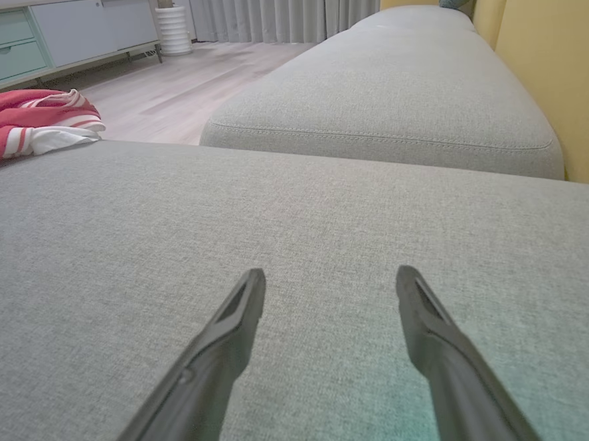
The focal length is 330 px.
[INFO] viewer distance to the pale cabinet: 194 centimeters
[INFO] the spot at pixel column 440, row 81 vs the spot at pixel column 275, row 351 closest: The spot at pixel column 275, row 351
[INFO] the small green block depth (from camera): Not found
